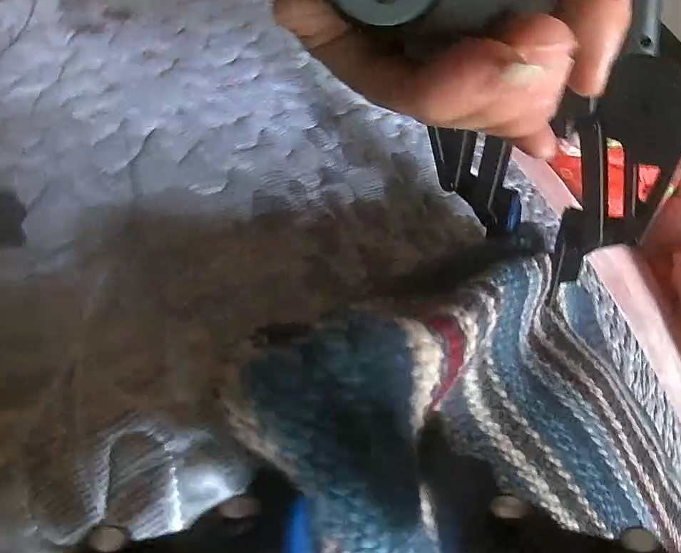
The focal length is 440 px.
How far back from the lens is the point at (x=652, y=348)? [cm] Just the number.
45.1
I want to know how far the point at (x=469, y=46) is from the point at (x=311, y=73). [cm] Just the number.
14.6
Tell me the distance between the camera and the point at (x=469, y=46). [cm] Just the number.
10.2
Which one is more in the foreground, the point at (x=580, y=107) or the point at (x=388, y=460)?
point at (x=388, y=460)
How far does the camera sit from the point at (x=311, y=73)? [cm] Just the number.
22.9
